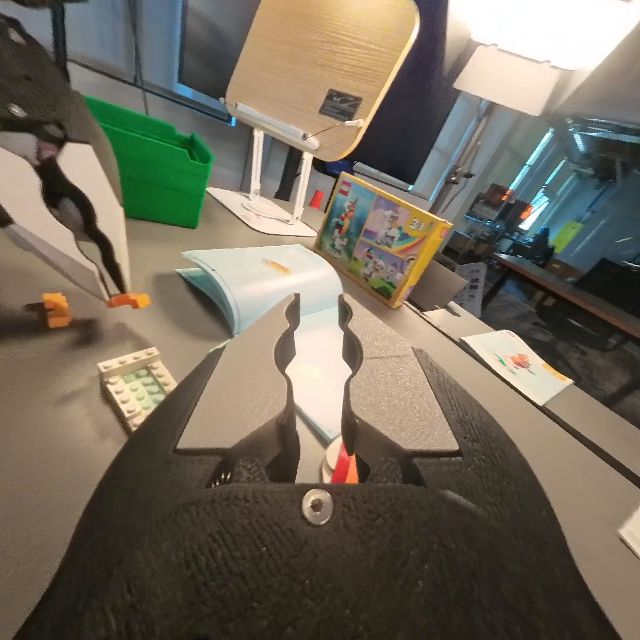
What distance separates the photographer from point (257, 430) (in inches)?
2.67

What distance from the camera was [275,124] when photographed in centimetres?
46.8

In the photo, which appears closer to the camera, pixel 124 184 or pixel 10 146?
pixel 10 146

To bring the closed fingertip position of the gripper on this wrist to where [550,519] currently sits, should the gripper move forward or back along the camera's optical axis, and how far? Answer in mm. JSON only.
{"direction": "back", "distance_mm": 102}

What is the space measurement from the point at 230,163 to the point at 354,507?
316.1 cm

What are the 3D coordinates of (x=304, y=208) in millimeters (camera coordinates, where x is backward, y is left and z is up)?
(-778, 45, 323)

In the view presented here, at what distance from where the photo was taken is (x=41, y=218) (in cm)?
16.2

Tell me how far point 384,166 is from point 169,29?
6.086 ft

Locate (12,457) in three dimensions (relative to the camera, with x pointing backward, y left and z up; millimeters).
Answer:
(-127, 146, -65)

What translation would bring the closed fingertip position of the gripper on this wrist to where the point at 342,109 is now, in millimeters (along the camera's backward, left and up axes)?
(-279, -37, 325)

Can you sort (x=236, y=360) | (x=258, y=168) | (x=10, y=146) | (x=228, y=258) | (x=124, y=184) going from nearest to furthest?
(x=236, y=360), (x=10, y=146), (x=228, y=258), (x=124, y=184), (x=258, y=168)

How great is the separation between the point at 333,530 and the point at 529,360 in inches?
20.87

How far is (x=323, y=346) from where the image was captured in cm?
27.9

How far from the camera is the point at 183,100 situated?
2.199m

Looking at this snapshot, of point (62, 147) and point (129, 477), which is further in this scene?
point (62, 147)

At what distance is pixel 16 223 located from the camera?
0.153 m

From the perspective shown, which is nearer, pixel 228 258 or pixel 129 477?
pixel 129 477

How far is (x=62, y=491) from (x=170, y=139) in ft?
1.796

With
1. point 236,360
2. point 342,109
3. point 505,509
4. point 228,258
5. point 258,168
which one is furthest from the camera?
point 258,168

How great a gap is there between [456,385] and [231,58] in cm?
158.4

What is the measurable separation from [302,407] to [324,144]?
436mm

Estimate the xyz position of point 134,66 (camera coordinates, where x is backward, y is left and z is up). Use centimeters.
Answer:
(-195.3, 134.9, 184.4)

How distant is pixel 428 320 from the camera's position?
43.5cm

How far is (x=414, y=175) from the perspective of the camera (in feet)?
6.877

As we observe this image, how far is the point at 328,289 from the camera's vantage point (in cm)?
34.3

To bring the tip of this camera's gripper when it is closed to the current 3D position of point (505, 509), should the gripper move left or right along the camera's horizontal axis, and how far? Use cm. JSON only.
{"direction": "right", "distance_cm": 3.7}

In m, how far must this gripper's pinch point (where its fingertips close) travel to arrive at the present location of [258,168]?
0.571
